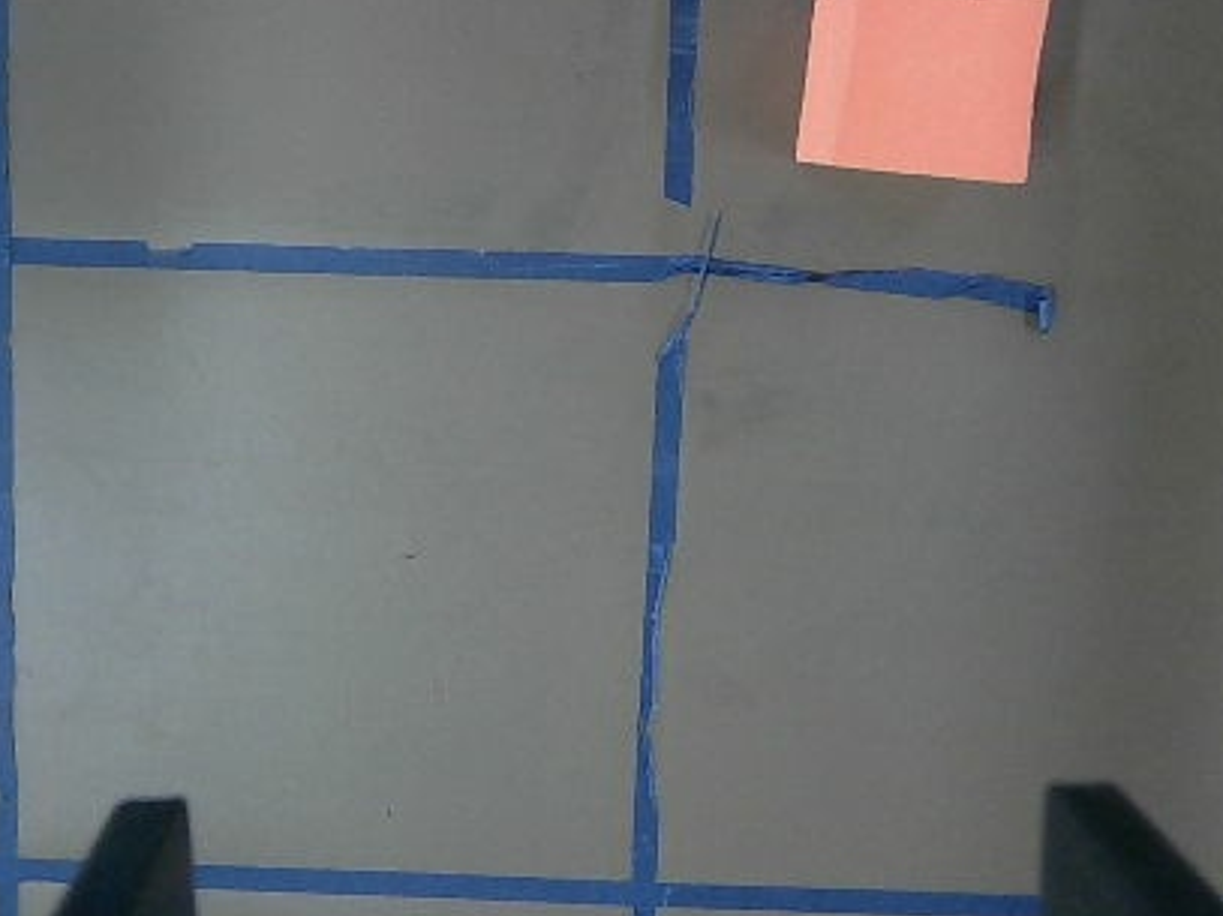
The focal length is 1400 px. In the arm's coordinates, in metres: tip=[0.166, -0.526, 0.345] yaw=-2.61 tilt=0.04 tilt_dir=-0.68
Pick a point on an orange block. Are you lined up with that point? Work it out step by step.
Orange block: pixel (921, 79)
Where the gripper would land: (562, 423)
Offset right in the image ≈ 0.109 m
Offset up in the image ≈ 0.112 m
Image right, in the arm's axes = (cos(yaw), sin(yaw)) = (cos(-2.61), sin(-2.61)) = (-0.862, -0.507)
Image up, in the arm's axes = (-sin(yaw), cos(yaw)) = (0.507, -0.862)
Move = offset right × image right + offset up × image up = 0.109 × (-0.862, -0.507) + 0.112 × (0.507, -0.862) = (-0.037, -0.152) m
Goal = tip + move = (0.166, -0.526) + (-0.037, -0.152) = (0.129, -0.678) m
Length of the move = √((-0.037)² + (-0.152)²) = 0.156 m
Lined up (within 0.02 m)? 0.156 ≥ 0.02, so no
